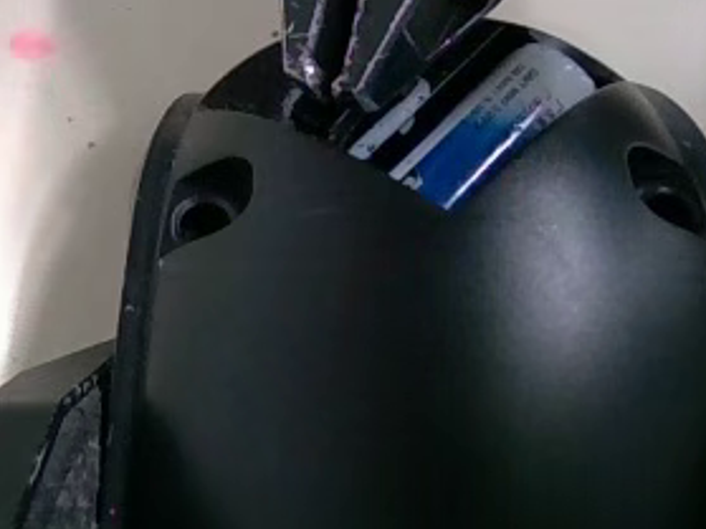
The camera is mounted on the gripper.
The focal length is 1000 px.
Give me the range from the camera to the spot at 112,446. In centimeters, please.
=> 8.2
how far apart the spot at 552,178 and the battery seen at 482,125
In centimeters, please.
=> 0.8
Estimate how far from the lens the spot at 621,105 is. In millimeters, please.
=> 96
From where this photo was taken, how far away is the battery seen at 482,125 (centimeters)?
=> 9.2
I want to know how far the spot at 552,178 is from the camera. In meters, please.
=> 0.090
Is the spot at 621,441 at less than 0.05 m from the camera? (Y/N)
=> N
